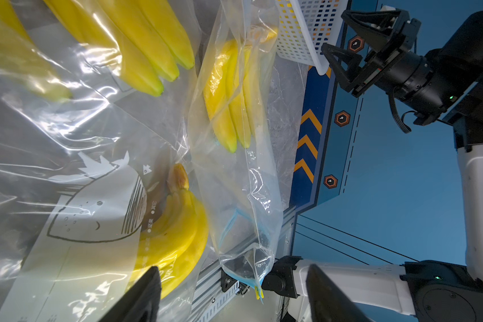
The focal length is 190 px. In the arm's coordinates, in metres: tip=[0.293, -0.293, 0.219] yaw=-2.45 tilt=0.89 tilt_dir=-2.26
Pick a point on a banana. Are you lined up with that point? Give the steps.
Banana: pixel (162, 19)
Going straight down, the gripper lands at: (114, 189)
Gap right in the image ≈ 0.077 m
Gap up in the image ≈ 0.153 m
Image right, in the arm's axes = (cos(yaw), sin(yaw)) = (cos(-2.45), sin(-2.45)) = (-0.770, -0.638)
Image up, in the arm's axes = (-sin(yaw), cos(yaw)) = (0.638, -0.770)
Move = gap right × image right + gap up × image up = 0.077 × (-0.770, -0.638) + 0.153 × (0.638, -0.770) = (0.038, -0.167) m
New position = tip + move = (0.293, -0.293) + (0.038, -0.167) = (0.331, -0.460) m
Length of the move = √(0.038² + (-0.167)²) = 0.171 m
Lined up (within 0.02 m)? 0.171 ≥ 0.02, so no
